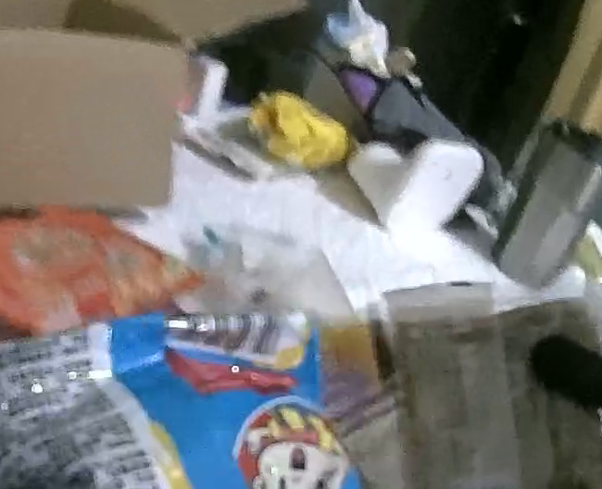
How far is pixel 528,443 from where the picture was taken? Its depth is about 20.2 cm.
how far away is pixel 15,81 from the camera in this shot That's 29.7 cm.
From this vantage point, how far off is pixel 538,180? Roughly 52.9 cm.
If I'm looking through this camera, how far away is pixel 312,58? The camera is 67.9 cm from pixel 312,58.
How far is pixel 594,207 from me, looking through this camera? Around 52.3 cm.
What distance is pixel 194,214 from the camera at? Pixel 194,214 sits about 44.0 cm away.
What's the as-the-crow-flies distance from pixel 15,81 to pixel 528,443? 32.1 cm
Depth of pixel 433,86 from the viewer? 129.1 cm or so.
